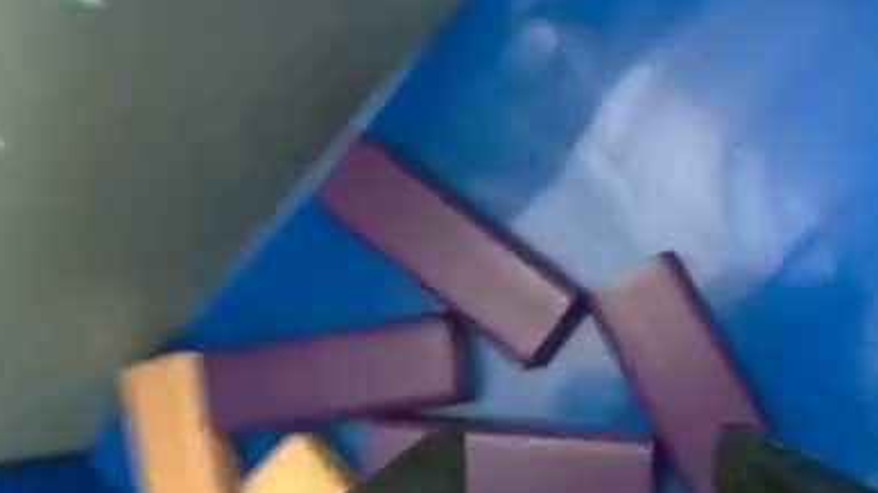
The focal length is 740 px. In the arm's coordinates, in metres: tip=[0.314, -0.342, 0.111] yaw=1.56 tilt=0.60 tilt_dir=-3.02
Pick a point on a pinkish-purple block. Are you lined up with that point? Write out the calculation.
Pinkish-purple block: at (562, 480)
Going straight down, the gripper lands at: (600, 480)
Offset right in the image ≈ -0.009 m
Offset up in the image ≈ 0.000 m
Image right, in the arm's axes = (cos(yaw), sin(yaw)) = (cos(1.56), sin(1.56)) = (0.011, 1.000)
Image up, in the arm's axes = (-sin(yaw), cos(yaw)) = (-1.000, 0.011)
Move = offset right × image right + offset up × image up = -0.009 × (0.011, 1.000) + 0.000 × (-1.000, 0.011) = (0.000, -0.009) m
Goal = tip + move = (0.314, -0.342) + (0.000, -0.009) = (0.314, -0.351) m
Length of the move = √(0.000² + (-0.009)²) = 0.009 m
Lined up (within 0.02 m)? 0.009 < 0.02, so yes
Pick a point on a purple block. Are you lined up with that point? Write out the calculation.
Purple block: at (476, 267)
Going straight down, the gripper lands at: (600, 480)
Offset right in the image ≈ -0.030 m
Offset up in the image ≈ 0.053 m
Image right, in the arm's axes = (cos(yaw), sin(yaw)) = (cos(1.56), sin(1.56)) = (0.011, 1.000)
Image up, in the arm's axes = (-sin(yaw), cos(yaw)) = (-1.000, 0.011)
Move = offset right × image right + offset up × image up = -0.030 × (0.011, 1.000) + 0.053 × (-1.000, 0.011) = (-0.053, -0.029) m
Goal = tip + move = (0.314, -0.342) + (-0.053, -0.029) = (0.261, -0.371) m
Length of the move = √((-0.053)² + (-0.029)²) = 0.060 m
Lined up (within 0.02 m)? 0.060 ≥ 0.02, so no
